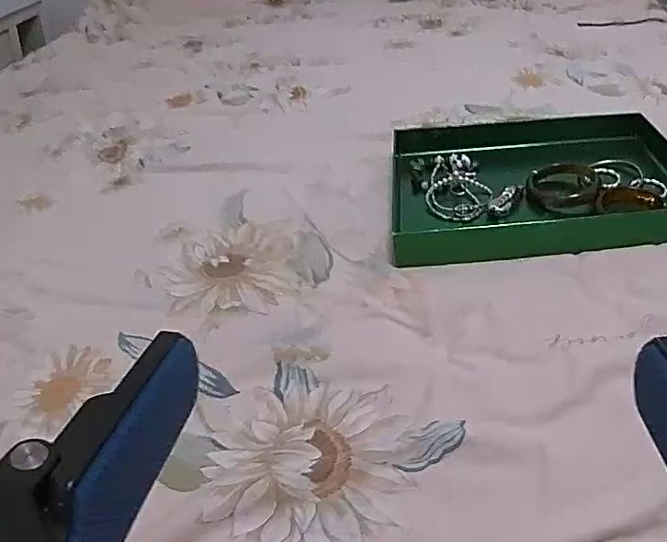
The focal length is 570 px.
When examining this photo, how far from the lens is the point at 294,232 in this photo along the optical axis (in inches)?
20.71

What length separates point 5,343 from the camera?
439mm

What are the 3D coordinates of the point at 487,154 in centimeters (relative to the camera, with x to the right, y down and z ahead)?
(17.2, -12.9, 60.9)

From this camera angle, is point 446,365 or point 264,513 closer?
point 264,513

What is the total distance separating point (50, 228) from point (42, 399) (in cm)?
27.3

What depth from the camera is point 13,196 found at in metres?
0.68

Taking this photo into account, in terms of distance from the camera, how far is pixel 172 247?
0.53 m

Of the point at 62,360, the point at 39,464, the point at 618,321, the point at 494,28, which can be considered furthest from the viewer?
the point at 494,28

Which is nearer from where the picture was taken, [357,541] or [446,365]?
[357,541]

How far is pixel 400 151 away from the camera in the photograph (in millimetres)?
632

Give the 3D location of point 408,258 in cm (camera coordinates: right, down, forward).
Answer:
(6.2, -1.0, 46.5)

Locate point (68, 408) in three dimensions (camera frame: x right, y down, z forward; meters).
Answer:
(-0.194, 0.105, 0.374)

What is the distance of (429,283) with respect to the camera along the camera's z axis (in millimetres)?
447

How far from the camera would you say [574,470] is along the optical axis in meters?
0.29

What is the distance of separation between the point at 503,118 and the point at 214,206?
0.37 m

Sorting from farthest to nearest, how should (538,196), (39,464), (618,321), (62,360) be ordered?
(538,196) → (62,360) → (618,321) → (39,464)

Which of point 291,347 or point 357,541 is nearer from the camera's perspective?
point 357,541

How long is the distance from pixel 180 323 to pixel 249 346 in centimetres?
6.6

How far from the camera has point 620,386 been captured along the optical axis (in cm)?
33.2

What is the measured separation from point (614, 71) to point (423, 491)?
76.8 centimetres

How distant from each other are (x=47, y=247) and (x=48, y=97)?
0.67 metres

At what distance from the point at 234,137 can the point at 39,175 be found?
29.5cm

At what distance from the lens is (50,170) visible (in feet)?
2.40
